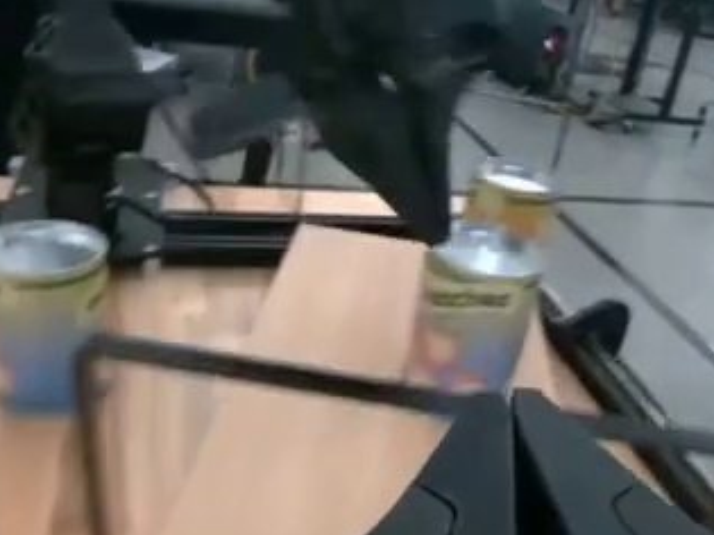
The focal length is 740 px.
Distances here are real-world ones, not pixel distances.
From the spot at (663, 386) to the spot at (255, 400) it is one hundred ninety-nine centimetres.
In terms of distance to the camera, between the spot at (255, 431) and the spot at (157, 386) the larger belongs to the spot at (157, 386).
The image puts the spot at (318, 320) at a depth of fifty-one centimetres.
The scene depth at the spot at (255, 400) is forty-two centimetres.
